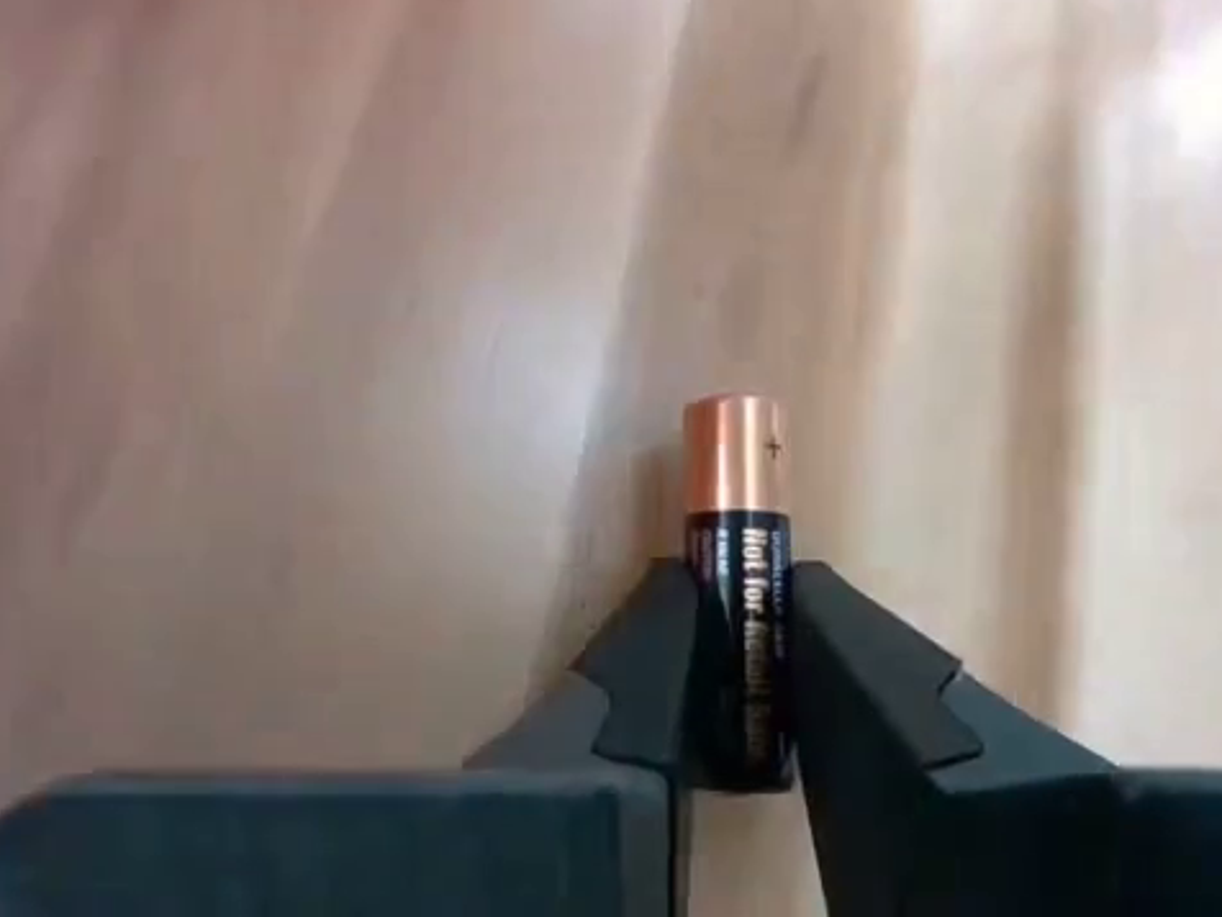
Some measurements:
Q: Estimate the physical length of the black-and-copper battery @ (738, 535) from the picture. A rough figure will do. Write numbers in words.
A: forty-five millimetres
Q: What would you say the width of the black-and-copper battery @ (738, 535) is? A rough figure will do. Write numbers in words.
A: ten millimetres
Q: Let me know the depth of the black-and-copper battery @ (738, 535). A rough figure will do. Write numbers in words.
A: ninety-six millimetres
Q: Set the gripper width for the copper-topped battery @ (732, 419): how wide is it? A rough figure will do. Write numbers in words.
A: twelve millimetres
